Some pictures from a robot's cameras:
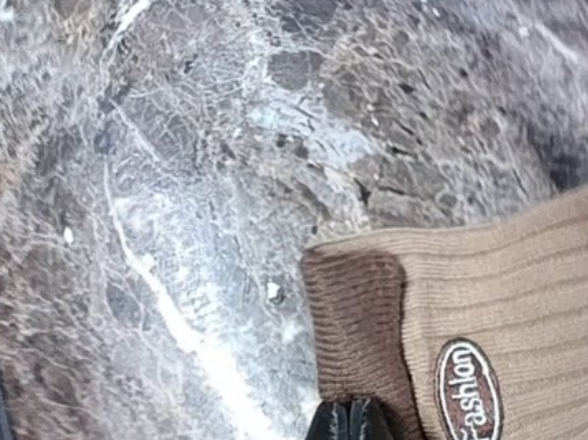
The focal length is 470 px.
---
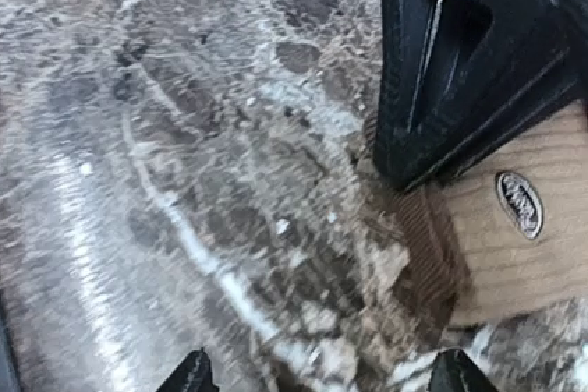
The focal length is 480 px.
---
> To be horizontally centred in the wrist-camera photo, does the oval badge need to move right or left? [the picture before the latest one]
Left.
